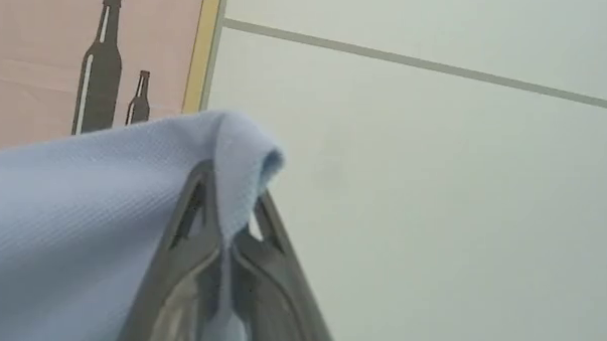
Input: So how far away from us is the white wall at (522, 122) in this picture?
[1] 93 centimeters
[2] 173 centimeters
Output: 1
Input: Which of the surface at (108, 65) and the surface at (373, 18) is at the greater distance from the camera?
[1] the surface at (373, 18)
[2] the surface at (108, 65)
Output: 1
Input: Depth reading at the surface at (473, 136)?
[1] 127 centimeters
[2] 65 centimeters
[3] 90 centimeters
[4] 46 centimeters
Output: 3
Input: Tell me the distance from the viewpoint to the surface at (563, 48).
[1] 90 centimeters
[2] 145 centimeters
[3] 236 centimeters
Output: 1
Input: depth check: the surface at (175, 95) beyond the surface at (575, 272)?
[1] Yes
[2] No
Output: 2
